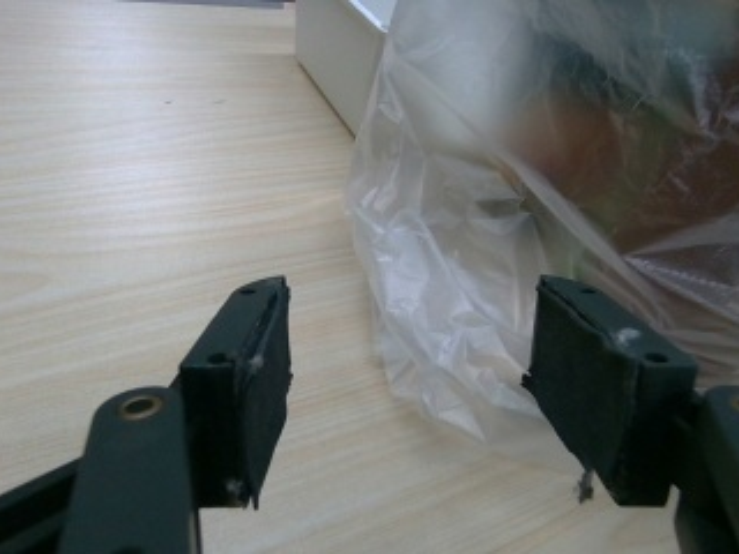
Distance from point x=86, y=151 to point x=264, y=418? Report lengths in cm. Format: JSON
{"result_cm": 25.2}
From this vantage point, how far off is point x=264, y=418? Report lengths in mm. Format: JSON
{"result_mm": 80}
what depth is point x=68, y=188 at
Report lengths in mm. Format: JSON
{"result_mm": 246}
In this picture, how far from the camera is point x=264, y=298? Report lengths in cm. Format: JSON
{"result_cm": 9.1}
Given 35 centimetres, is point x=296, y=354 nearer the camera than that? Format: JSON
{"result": true}
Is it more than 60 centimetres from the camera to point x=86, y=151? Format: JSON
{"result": false}
